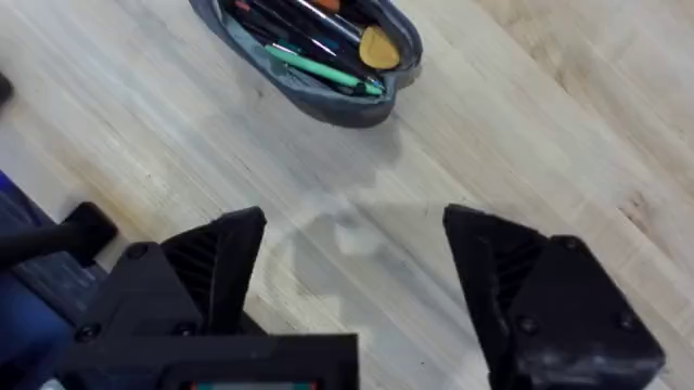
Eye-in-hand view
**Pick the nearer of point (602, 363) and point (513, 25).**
point (602, 363)

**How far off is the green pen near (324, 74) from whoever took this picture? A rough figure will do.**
roughly 14 in

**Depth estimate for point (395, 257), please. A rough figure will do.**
roughly 16 in

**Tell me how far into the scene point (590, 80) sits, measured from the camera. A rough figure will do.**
roughly 15 in

